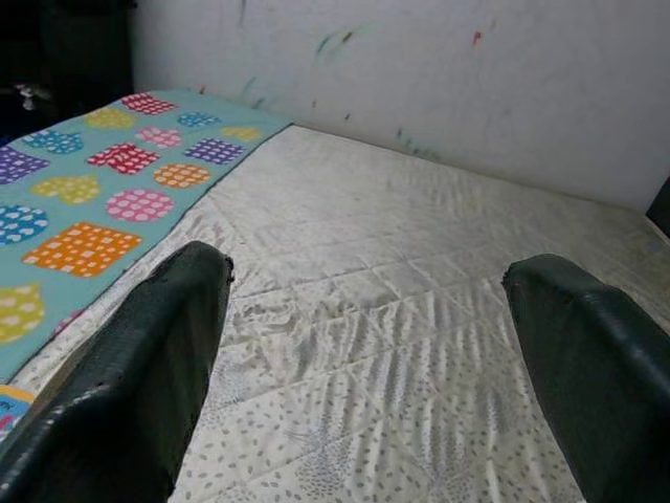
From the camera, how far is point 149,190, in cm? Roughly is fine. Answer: 92 cm
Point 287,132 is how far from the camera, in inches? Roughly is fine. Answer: 54 in
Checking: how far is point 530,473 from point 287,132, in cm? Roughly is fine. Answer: 113 cm
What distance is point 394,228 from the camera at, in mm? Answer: 983 mm
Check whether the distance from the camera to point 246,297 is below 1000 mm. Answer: Yes
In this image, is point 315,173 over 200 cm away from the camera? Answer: No
